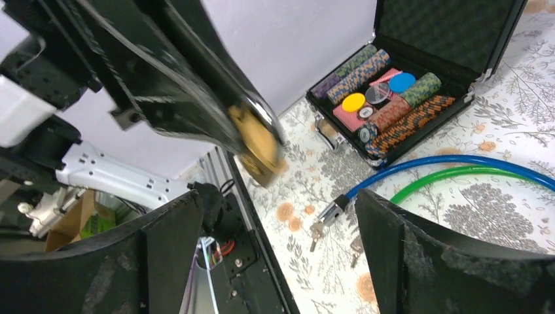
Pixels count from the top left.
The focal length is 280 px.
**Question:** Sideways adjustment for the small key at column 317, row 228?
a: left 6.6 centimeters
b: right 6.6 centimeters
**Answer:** b: right 6.6 centimeters

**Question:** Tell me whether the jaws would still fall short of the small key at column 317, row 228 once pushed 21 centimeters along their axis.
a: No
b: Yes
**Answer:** a: No

